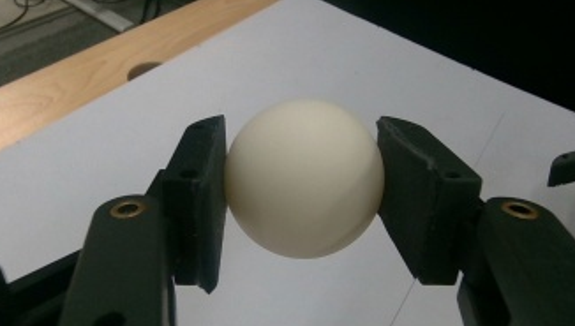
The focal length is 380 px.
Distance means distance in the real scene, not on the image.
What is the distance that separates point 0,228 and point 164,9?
1.772 metres

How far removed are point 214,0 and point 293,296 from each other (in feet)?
1.447

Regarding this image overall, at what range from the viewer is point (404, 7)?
1057 millimetres

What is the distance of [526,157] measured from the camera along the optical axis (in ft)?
1.203

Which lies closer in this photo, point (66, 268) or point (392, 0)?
point (66, 268)

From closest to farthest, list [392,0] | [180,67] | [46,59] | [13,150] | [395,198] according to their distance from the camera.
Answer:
[395,198]
[13,150]
[180,67]
[392,0]
[46,59]

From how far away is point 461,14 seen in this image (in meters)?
0.914

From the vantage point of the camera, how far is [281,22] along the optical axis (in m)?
0.476

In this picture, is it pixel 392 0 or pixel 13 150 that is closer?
pixel 13 150

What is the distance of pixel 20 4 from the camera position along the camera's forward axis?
1691 mm

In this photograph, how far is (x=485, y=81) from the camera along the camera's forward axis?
450mm

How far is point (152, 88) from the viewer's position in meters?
0.357

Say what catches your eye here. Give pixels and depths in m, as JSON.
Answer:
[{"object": "cream-white ball", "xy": [304, 177], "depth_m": 0.096}]

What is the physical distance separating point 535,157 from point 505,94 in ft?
0.330

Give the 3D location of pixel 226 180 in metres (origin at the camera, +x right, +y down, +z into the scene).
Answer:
(-0.017, 0.005, 0.105)

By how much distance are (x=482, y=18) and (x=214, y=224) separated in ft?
3.148

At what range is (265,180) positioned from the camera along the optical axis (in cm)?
9.7

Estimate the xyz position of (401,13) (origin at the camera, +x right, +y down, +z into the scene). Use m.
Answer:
(0.309, -0.408, 1.071)
